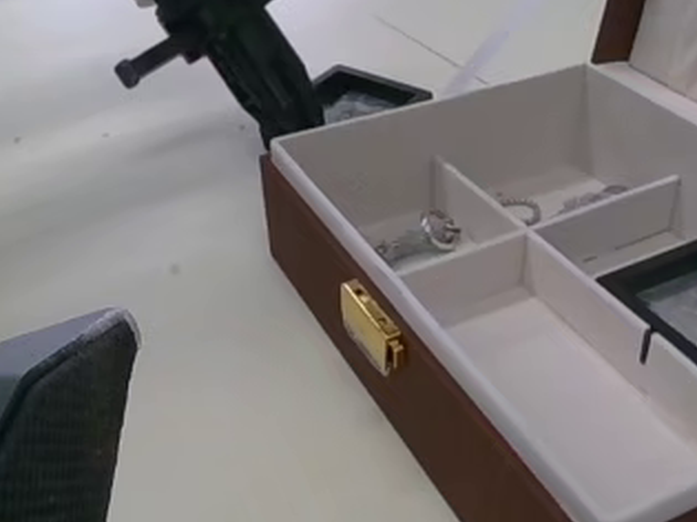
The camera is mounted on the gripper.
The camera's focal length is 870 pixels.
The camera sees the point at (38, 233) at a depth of 415mm.
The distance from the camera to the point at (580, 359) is 313mm.
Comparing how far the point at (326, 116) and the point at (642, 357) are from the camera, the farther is the point at (326, 116).
